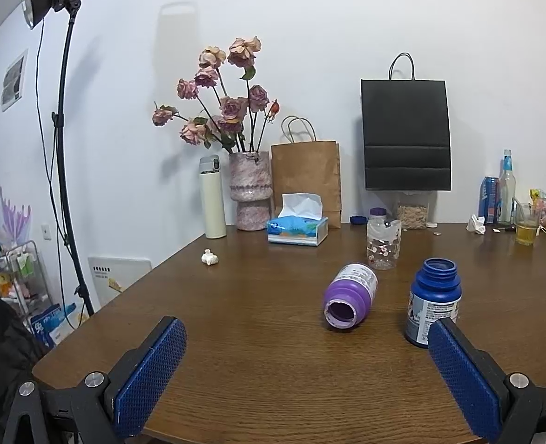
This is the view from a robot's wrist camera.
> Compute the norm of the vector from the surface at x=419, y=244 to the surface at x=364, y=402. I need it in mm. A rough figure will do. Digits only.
528
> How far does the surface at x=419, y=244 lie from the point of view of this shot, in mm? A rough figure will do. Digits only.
650
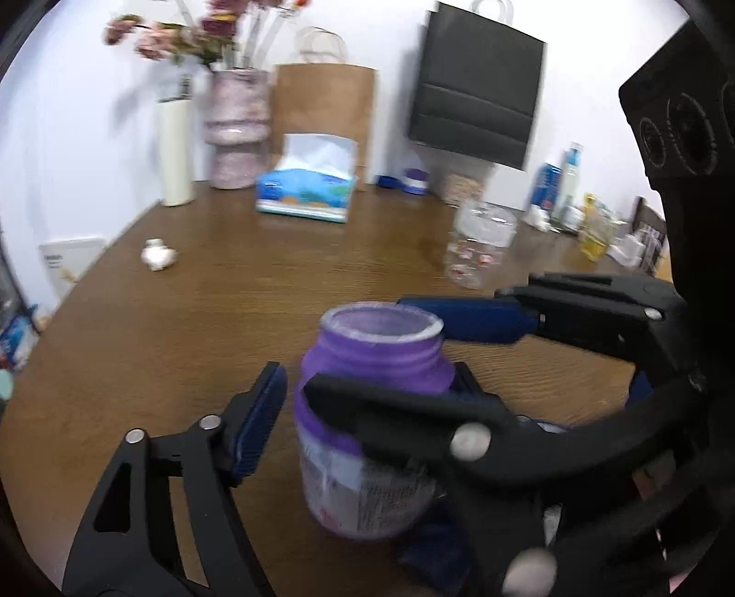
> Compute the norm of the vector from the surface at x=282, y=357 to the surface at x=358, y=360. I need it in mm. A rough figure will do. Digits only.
135
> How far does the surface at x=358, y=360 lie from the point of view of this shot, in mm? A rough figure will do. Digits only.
83
